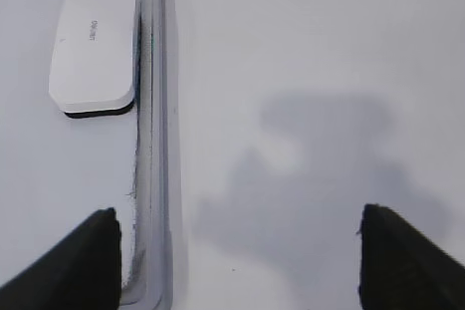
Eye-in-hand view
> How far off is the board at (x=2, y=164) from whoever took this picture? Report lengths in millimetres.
363
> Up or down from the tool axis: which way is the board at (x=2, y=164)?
down
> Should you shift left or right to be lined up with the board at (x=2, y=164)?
left
